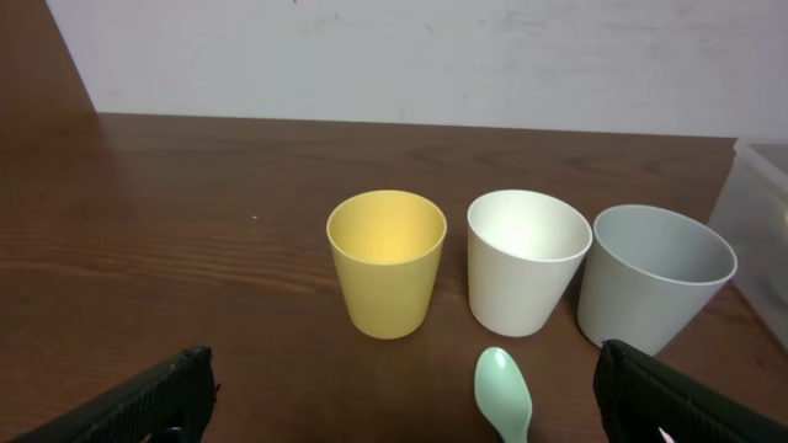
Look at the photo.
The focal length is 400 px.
Along the camera's viewing axis, the yellow cup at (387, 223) is 29.3 centimetres out.
Along the camera's viewing axis, the teal spoon is 23.9 centimetres out.
The TCP must translate sideways to align with the yellow cup, by 0.7 centimetres to the left.
Compared with the jaws, the teal spoon is off to the right.
